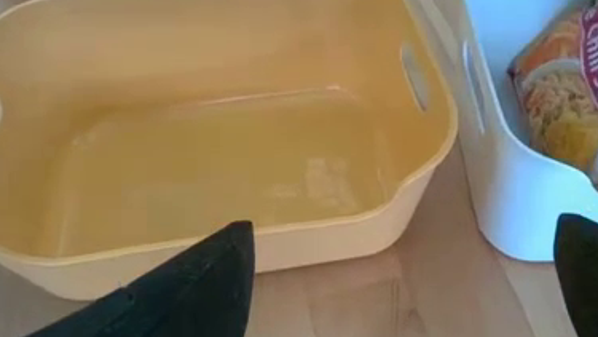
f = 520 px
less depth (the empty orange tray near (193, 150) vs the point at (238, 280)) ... The point at (238, 280)
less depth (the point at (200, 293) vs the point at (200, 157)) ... The point at (200, 293)
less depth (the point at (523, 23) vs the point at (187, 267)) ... The point at (187, 267)
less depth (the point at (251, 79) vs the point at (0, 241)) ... The point at (0, 241)
